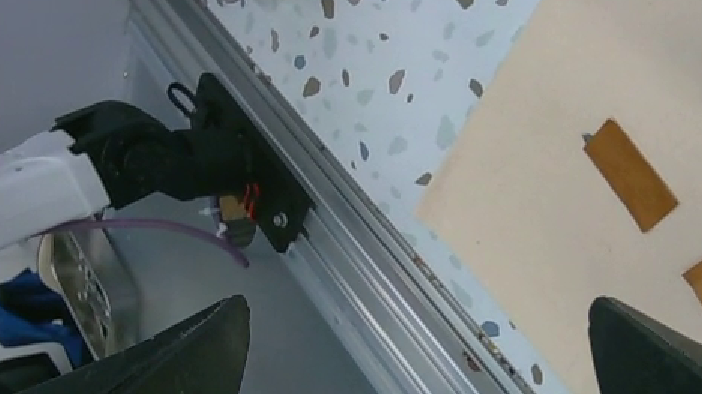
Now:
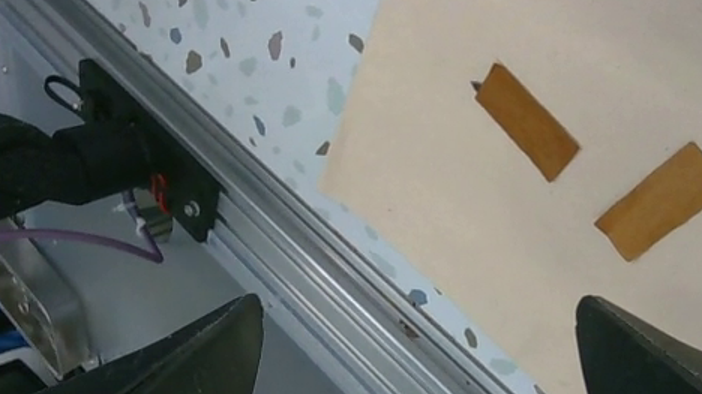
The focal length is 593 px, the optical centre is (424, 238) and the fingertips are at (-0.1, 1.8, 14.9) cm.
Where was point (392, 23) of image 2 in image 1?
[514, 74]
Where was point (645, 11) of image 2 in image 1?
out of view
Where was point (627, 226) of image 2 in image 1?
out of view
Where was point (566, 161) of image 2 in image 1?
[662, 214]
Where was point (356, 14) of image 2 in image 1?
[481, 62]
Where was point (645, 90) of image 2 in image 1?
out of view
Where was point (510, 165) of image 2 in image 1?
[606, 213]
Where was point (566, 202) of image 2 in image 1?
[656, 253]
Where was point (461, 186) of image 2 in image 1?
[554, 227]
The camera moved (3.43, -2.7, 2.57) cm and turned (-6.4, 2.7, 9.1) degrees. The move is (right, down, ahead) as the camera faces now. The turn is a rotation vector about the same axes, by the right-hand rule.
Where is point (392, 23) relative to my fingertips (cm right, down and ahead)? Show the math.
Same point in image 1: (514, 74)
Lens distortion: small
With the camera's turn undone = (514, 74) rotated by (6.4, -2.7, -9.1) degrees = (455, -9)
Disparity in x = 455 − 392 = 63 px
Pixels from centre = 455 − 424 = 31 px
Depth = (focal length × move right − pixels from centre × move ahead) / disparity = (593 × 3.43 − 31 × 2.57) / 63 = (2033.99 − 79.67) / 63 = 1954.32 / 63 = 31.0 cm
Right of the camera ≈ -1.7 cm
Down from the camera ≈ -11.4 cm
From the fingertips = (right, down, depth) − fingertips = (-1.7, -11.4, 31.0) − (-0.1, 1.8, 14.9) = (-1.6, -13.2, 16.1) cm
Is that point where the fingertips would close? no
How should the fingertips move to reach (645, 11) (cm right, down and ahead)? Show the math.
Same point in image 1: out of view, so can't triangulate
Depth ≈ 22.7 cm
Right of the camera ≈ 8.6 cm
Down from the camera ≈ -8.8 cm
From the fingertips = (right, down, depth) − fingertips = (8.6, -8.8, 22.7) − (-0.1, 1.8, 14.9) = (8.7, -10.6, 7.8) cm
Is that point where the fingertips would close? no
